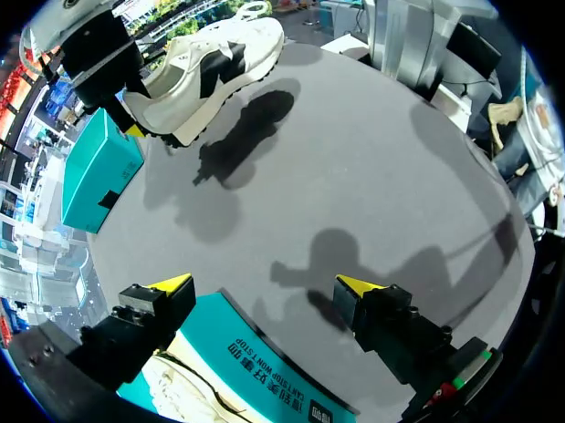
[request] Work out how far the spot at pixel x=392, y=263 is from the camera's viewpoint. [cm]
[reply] 25.9 cm
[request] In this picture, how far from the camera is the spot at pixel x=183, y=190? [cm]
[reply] 35.9 cm
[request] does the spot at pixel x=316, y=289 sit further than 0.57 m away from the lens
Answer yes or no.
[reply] no
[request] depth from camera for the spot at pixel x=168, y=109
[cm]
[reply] 18.7 cm
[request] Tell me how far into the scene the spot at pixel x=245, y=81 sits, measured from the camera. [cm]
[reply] 23.9 cm
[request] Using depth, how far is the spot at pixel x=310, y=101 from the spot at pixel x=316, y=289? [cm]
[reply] 36.4 cm
